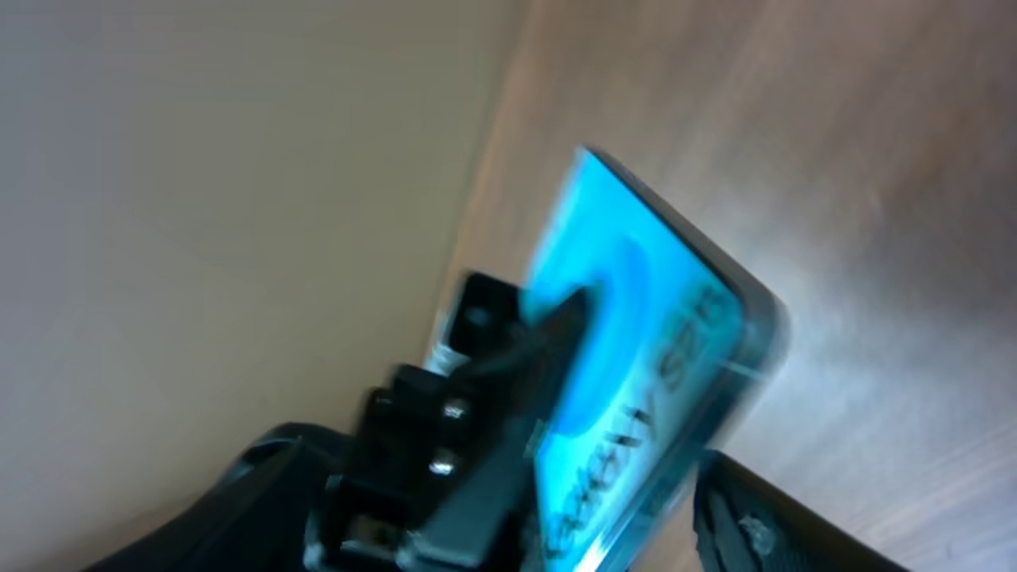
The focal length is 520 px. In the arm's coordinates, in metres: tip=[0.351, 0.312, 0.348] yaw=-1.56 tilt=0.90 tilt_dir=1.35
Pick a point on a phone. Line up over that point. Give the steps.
Phone: pixel (684, 336)
Spot straight below the gripper: (606, 423)
Offset right in the image ≈ 0.017 m
Offset up in the image ≈ 0.025 m
Image right, in the arm's axes = (cos(yaw), sin(yaw)) = (cos(-1.56), sin(-1.56)) = (0.011, -1.000)
Image up, in the arm's axes = (-sin(yaw), cos(yaw)) = (1.000, 0.011)
Move = offset right * image right + offset up * image up = 0.017 * (0.011, -1.000) + 0.025 * (1.000, 0.011) = (0.025, -0.017) m
Target = tip + move = (0.351, 0.312) + (0.025, -0.017) = (0.376, 0.295) m
Length of the move = sqrt(0.025^2 + (-0.017)^2) = 0.030 m
Lined up before moving (within 0.02 m)? 0.030 >= 0.02, so no
